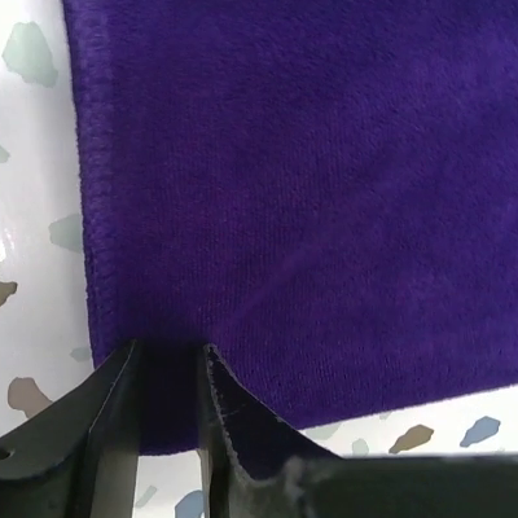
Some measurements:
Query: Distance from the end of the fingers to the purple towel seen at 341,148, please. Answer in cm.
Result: around 7.7 centimetres
